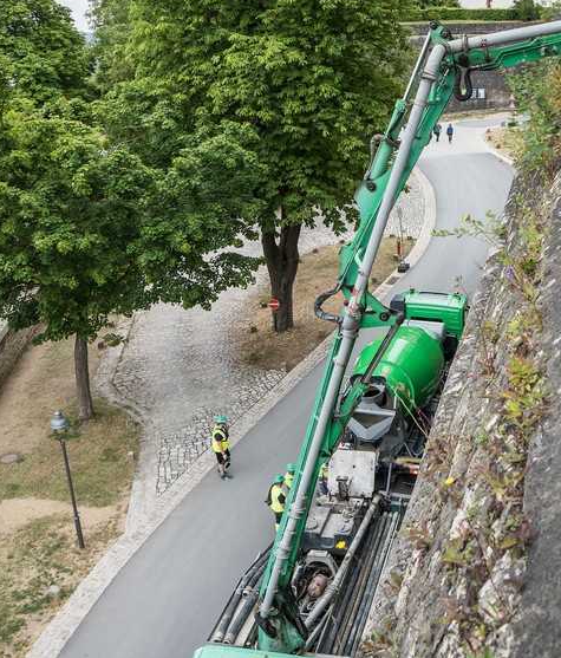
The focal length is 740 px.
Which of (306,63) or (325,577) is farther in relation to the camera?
(306,63)

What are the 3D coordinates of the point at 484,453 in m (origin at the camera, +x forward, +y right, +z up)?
(4.55, 1.28, -0.78)

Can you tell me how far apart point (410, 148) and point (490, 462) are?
354 cm

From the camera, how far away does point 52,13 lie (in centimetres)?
2228

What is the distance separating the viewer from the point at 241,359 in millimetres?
21350

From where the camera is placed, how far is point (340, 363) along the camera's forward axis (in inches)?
268

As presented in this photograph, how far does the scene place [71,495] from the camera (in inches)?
569

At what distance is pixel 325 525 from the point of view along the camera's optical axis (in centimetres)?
1069

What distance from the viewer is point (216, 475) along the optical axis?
1589 centimetres

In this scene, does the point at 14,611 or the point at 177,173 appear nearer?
the point at 14,611

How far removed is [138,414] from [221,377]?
2522 millimetres

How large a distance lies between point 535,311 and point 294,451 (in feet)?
37.1

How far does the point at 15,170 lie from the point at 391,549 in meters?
10.8

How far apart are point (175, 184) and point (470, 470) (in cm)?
1257

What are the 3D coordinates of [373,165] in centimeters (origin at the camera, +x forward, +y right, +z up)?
(735, 94, 164)

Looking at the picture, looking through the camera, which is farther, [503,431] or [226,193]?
[226,193]

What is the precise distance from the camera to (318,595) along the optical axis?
31.8ft

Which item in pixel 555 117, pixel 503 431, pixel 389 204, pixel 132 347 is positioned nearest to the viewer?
pixel 503 431

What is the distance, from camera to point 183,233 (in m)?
16.1

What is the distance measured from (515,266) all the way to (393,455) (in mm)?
5707

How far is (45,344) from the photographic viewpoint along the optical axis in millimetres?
25608

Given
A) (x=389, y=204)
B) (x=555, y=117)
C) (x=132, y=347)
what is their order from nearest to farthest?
(x=389, y=204) < (x=555, y=117) < (x=132, y=347)

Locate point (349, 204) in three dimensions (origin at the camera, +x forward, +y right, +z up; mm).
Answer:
(19776, 1860, 3343)
